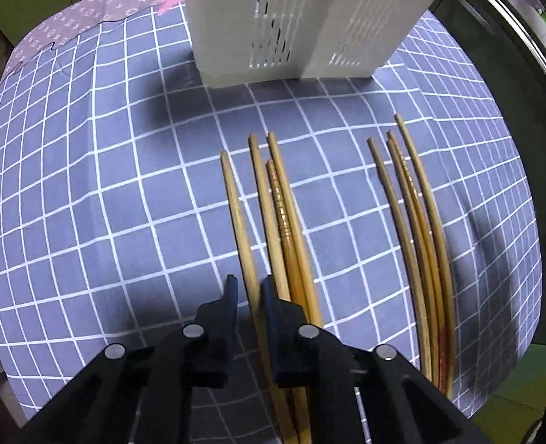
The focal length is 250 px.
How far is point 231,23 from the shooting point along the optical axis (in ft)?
0.293

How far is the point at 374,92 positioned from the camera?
0.157 meters

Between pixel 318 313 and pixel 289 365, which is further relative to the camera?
pixel 318 313

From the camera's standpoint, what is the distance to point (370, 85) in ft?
0.515

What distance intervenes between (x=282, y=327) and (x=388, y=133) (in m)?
0.140

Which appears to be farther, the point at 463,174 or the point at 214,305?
the point at 463,174

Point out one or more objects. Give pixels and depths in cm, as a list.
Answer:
- holder (293, 14): 9.0 cm
- table (88, 199): 11.6 cm

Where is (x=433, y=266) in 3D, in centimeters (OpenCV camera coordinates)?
(10.6, 2.9, 14.0)

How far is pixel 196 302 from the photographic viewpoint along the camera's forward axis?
0.388 ft

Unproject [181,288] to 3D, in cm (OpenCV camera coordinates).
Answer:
(-4.6, 3.4, 11.9)

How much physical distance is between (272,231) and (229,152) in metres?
0.049

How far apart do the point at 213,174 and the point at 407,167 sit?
4.84 inches

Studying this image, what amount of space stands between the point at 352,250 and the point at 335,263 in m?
0.012

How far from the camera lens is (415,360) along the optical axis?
0.429ft

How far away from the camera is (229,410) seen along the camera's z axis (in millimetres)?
110

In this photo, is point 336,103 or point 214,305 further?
point 336,103

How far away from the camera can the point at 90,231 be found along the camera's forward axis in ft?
0.372

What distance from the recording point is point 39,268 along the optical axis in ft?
0.339
